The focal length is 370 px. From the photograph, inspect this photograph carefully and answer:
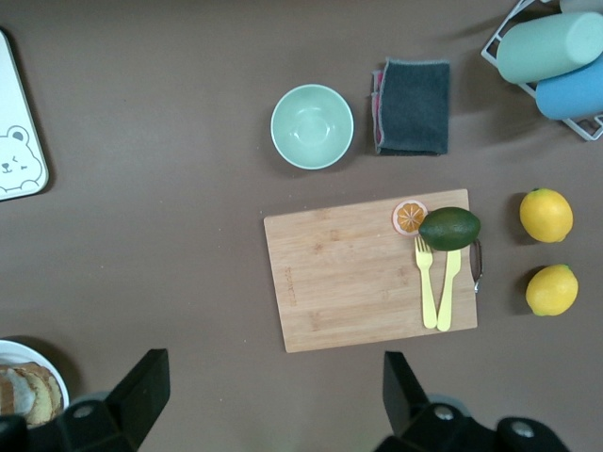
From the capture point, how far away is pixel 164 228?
613 mm

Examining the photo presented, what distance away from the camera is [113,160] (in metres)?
0.596

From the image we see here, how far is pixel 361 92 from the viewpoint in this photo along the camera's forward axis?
0.571m

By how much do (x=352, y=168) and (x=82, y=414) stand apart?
529 mm

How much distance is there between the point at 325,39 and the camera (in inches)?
22.03

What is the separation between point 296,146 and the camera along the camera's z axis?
0.569 metres

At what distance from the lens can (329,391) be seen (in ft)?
2.146

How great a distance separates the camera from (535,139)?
576 mm

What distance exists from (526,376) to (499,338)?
0.089 m

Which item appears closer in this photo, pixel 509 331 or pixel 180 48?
pixel 180 48

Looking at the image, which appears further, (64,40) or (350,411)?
(350,411)

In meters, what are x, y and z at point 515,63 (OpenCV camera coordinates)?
(0.283, -0.220, 0.483)

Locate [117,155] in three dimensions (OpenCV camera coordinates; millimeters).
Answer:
(-306, -118, 595)

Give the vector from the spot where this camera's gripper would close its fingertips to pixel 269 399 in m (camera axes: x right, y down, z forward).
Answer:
(-0.051, 0.253, 0.496)

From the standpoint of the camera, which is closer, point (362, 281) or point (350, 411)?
point (362, 281)

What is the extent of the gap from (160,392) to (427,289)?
52.9 centimetres

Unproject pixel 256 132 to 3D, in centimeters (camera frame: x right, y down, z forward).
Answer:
(-7.6, -15.3, 58.4)

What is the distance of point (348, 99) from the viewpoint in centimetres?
57.3

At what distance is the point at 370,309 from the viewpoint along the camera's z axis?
61.3cm

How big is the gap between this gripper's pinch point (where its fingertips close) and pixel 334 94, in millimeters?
442

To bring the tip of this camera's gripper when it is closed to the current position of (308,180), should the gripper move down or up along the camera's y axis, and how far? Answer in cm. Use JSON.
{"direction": "up", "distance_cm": 13.7}

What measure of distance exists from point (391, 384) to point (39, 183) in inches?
26.47

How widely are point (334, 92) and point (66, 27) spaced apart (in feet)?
1.427

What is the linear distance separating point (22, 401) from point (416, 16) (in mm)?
900

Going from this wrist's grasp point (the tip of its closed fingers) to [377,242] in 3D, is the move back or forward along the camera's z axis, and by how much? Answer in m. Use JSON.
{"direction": "forward", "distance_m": 0.430}
